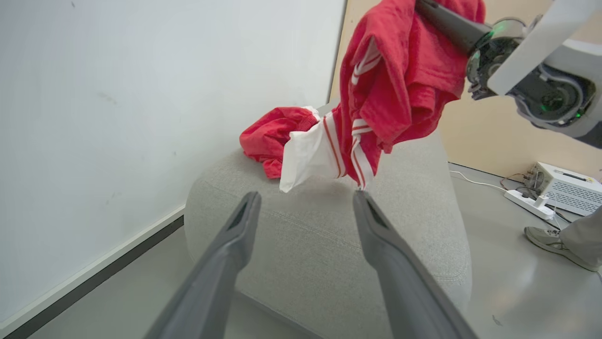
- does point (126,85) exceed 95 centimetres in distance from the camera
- No.
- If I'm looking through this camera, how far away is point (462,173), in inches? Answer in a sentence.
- In camera coordinates, point (462,173) has a depth of 52.7 inches.
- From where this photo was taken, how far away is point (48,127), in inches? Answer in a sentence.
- The distance from the camera to point (48,127) is 14.4 inches.
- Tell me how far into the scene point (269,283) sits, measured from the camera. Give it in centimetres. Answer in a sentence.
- In this image, the depth of point (269,283) is roughly 41.5 centimetres.
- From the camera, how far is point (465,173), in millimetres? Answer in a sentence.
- The distance from the camera to point (465,173) is 1356 millimetres.
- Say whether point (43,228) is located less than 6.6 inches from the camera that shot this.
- No.
